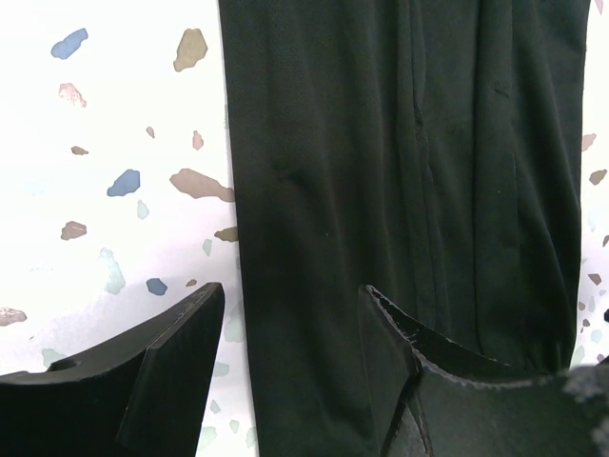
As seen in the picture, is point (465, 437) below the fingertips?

Yes.

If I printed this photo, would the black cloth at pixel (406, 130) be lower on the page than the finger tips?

No.

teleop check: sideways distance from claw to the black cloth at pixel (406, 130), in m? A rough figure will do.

0.06 m to the right.

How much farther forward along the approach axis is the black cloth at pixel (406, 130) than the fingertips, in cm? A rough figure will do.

Approx. 9 cm.

